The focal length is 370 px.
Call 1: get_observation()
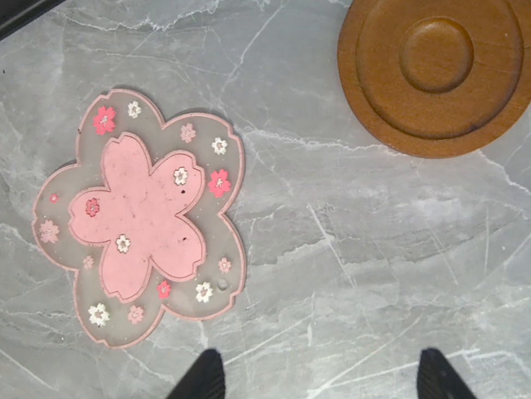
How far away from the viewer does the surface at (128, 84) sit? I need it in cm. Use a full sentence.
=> The distance from the camera to the surface at (128, 84) comes out to 25.8 centimetres.
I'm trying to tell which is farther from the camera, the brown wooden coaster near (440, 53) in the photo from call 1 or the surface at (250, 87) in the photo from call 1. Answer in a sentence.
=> When the brown wooden coaster near (440, 53) in the photo from call 1 and the surface at (250, 87) in the photo from call 1 are compared by camera distance, the farther is the surface at (250, 87) in the photo from call 1.
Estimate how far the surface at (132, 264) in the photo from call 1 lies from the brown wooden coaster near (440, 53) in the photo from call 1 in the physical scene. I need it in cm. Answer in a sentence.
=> Between the brown wooden coaster near (440, 53) in the photo from call 1 and the surface at (132, 264) in the photo from call 1, the distance is 22.4 centimetres.
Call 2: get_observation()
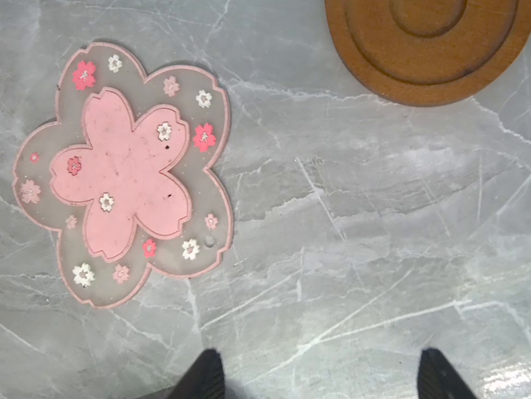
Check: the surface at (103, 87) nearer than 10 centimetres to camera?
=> No
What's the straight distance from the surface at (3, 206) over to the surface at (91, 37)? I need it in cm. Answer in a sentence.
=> The distance separating the surface at (3, 206) and the surface at (91, 37) is roughly 12.2 centimetres.
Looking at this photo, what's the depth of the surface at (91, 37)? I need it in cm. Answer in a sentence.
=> Relative to the camera, the surface at (91, 37) sits at a depth of 25.0 centimetres.
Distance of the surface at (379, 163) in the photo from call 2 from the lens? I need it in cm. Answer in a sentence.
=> In camera coordinates, the surface at (379, 163) in the photo from call 2 has a depth of 19.9 centimetres.
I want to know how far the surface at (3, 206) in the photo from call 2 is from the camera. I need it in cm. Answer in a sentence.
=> The surface at (3, 206) in the photo from call 2 is at a depth of 27.9 centimetres.
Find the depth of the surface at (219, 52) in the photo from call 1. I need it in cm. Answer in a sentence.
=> The depth of the surface at (219, 52) in the photo from call 1 is 23.7 centimetres.
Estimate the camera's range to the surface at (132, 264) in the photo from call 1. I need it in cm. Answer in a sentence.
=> The depth of the surface at (132, 264) in the photo from call 1 is 25.8 centimetres.
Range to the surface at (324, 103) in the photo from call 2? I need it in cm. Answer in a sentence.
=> From where the picture was taken, the surface at (324, 103) in the photo from call 2 is about 20.6 centimetres away.
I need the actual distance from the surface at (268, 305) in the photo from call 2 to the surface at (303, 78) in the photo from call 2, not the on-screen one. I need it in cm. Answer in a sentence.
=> From the surface at (268, 305) in the photo from call 2 to the surface at (303, 78) in the photo from call 2 it is 12.6 centimetres.
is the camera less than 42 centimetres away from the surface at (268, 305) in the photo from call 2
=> Yes
